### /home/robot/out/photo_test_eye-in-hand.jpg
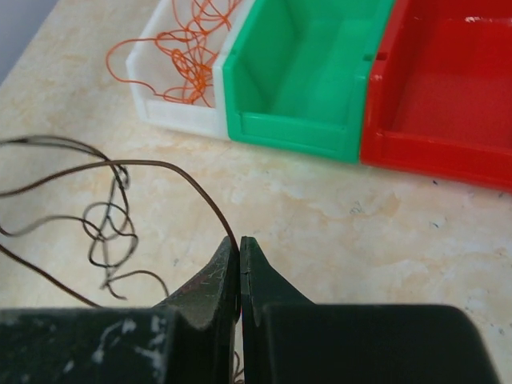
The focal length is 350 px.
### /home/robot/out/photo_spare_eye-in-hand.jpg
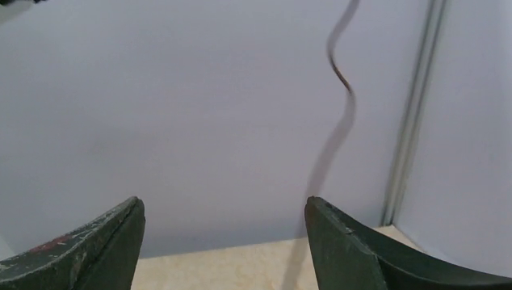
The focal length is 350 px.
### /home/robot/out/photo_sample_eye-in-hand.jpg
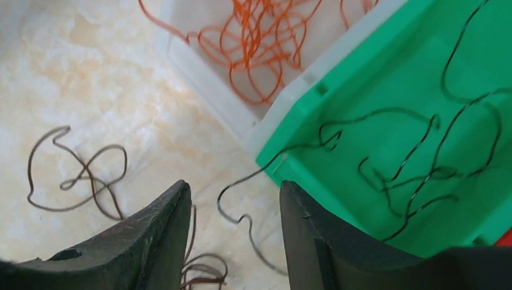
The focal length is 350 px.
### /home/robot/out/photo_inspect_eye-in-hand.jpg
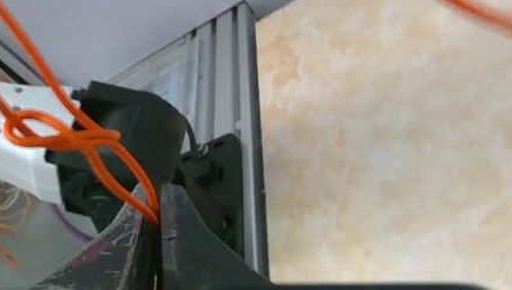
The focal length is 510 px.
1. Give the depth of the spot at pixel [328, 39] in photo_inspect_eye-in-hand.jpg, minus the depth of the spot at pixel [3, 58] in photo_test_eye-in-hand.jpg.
-5.9 inches
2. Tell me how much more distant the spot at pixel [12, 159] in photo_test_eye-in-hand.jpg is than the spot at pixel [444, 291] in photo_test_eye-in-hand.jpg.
around 10.1 inches
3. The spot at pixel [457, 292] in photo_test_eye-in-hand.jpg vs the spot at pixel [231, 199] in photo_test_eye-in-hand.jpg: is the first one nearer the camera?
yes
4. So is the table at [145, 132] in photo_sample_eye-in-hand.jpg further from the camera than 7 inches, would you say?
yes
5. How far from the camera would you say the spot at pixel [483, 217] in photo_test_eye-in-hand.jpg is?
around 9.7 inches
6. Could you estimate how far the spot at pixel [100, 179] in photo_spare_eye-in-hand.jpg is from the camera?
around 27.0 inches
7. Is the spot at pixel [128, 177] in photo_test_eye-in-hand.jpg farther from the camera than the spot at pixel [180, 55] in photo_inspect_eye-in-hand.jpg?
no
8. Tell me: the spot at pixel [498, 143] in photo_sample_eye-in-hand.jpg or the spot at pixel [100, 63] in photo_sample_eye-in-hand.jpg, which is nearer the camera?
the spot at pixel [498, 143] in photo_sample_eye-in-hand.jpg
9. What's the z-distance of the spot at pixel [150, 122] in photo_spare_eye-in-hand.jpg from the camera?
around 26.6 inches
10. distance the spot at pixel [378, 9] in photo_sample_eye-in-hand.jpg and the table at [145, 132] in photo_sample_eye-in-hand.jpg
around 7.8 inches
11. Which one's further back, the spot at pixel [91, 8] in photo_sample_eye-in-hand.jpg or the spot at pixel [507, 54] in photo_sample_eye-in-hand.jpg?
the spot at pixel [91, 8] in photo_sample_eye-in-hand.jpg
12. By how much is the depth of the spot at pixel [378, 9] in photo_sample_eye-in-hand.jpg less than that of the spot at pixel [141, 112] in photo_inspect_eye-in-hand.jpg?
4.3 inches
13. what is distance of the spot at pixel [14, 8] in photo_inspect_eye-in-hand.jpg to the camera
around 23.0 inches
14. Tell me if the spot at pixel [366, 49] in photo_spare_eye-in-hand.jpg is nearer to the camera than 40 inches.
yes
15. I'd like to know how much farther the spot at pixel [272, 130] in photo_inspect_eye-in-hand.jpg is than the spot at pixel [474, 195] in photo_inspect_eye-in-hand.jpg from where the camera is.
around 5.0 inches
